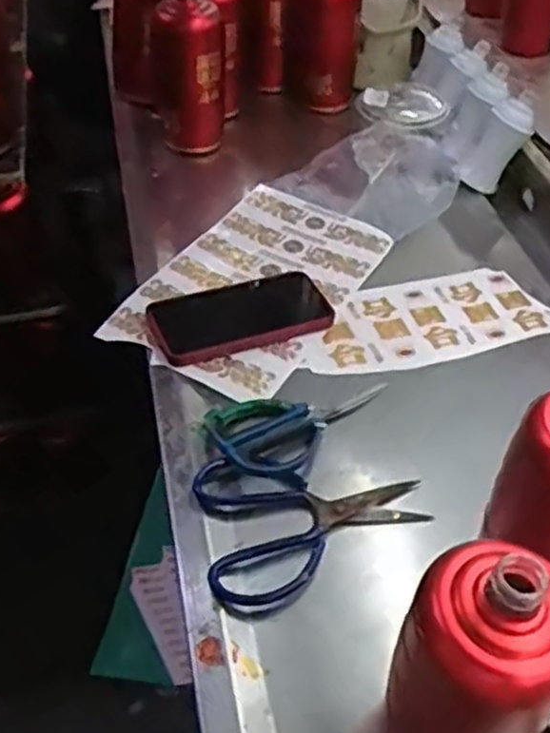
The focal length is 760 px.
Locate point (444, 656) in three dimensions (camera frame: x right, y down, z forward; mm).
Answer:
(81, 138, 358)

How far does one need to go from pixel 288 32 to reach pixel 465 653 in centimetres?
89.6

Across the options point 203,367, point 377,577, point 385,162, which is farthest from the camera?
point 385,162

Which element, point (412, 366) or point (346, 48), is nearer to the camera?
point (412, 366)

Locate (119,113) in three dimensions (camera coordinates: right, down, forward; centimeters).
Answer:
(-21.4, -34.8, 106.1)

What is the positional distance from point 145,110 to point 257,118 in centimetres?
16.1

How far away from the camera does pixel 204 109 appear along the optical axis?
0.92 metres

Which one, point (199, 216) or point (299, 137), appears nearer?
point (199, 216)

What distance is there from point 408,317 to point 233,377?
19.1 centimetres

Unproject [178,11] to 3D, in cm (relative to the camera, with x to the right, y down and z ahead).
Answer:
(-10.9, -40.0, 86.8)

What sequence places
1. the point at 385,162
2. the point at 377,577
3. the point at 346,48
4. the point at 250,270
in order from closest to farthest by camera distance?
the point at 377,577 < the point at 250,270 < the point at 385,162 < the point at 346,48

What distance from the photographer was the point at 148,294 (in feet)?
2.43

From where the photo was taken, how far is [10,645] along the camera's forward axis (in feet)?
4.53

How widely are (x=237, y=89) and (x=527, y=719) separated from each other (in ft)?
2.82

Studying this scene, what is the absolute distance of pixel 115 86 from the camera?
104.8cm

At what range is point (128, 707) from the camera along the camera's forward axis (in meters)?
1.15

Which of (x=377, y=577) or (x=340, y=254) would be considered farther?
(x=340, y=254)

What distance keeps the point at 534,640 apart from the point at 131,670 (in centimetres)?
52.8

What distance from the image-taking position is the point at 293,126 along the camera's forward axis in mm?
1087

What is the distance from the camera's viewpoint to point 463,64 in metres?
0.98

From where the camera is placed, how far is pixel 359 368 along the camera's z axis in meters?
0.69

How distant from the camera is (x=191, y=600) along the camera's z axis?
52.3 centimetres

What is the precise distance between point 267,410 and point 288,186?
373 mm
